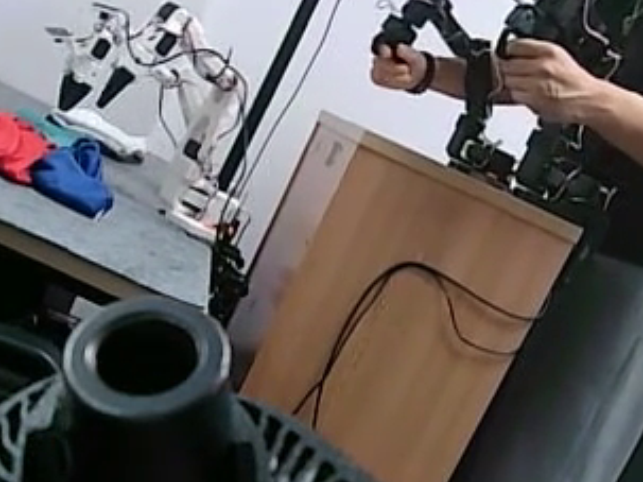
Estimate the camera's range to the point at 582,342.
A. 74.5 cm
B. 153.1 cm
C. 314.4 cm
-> B
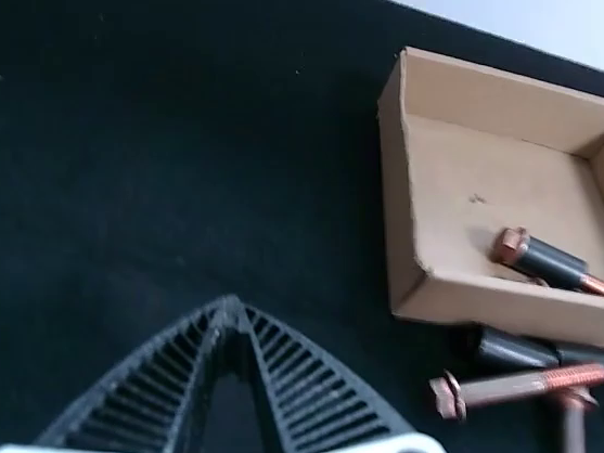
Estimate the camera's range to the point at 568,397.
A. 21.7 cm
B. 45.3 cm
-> A
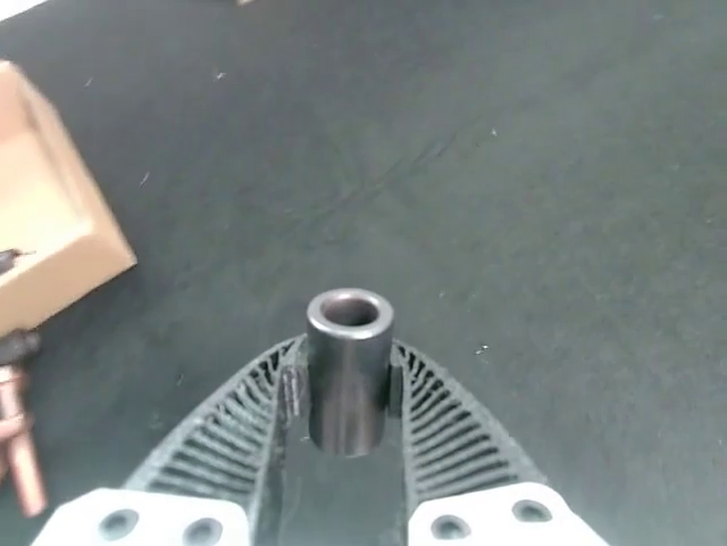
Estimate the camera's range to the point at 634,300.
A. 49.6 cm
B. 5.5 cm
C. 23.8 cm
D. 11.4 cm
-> C
